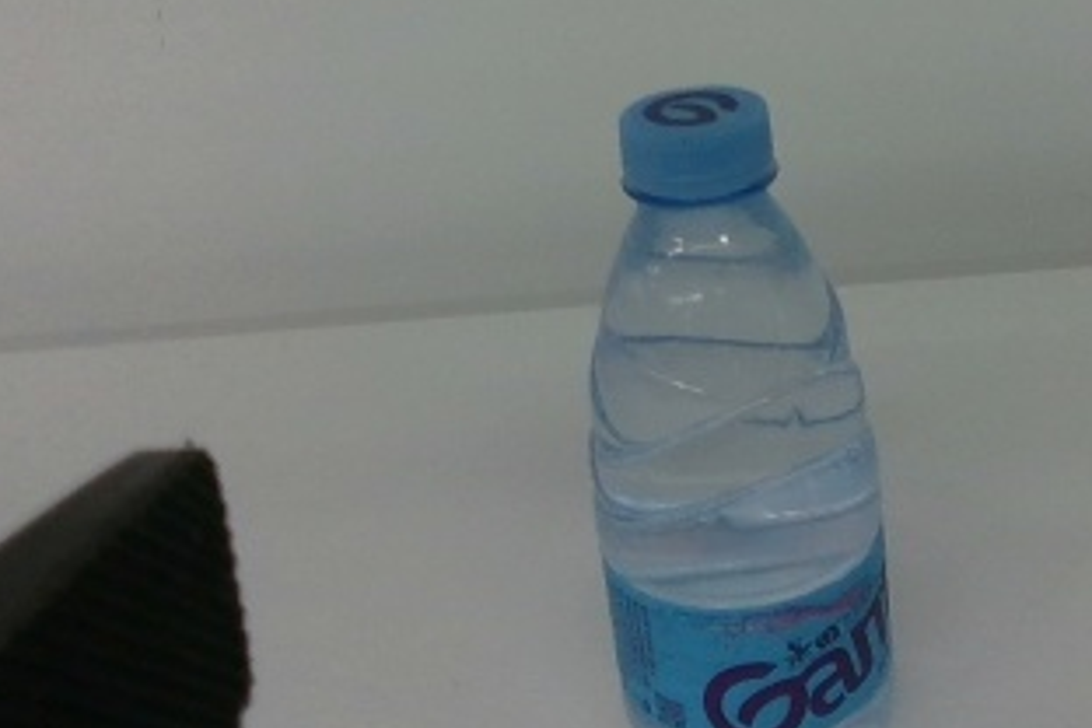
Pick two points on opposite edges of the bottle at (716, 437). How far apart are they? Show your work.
Actual size ≈ 5.9 cm
Opposite edges: (594, 446), (870, 426)
Size in the image = √((870 - 594)² + (446 - 426)²) = 277 px
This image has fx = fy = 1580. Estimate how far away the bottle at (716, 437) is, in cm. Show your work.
Distance = focal length · actual size / size in the image = 1580 · 5.9 / 277 = 33.7 cm
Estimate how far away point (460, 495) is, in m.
0.49
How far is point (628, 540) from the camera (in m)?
0.33
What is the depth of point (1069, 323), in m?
0.56
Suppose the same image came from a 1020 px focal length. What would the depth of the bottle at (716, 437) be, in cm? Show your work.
Distance = focal length · actual size / size in the image = 1020 · 5.9 / 277 = 21.7 cm
